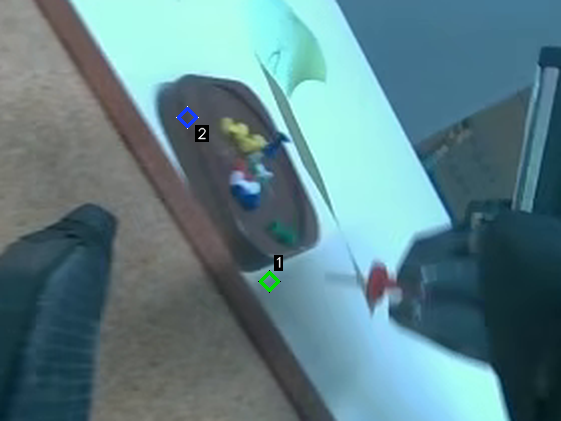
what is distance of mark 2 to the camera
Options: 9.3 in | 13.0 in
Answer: 13.0 in
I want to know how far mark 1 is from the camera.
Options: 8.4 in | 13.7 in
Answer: 13.7 in
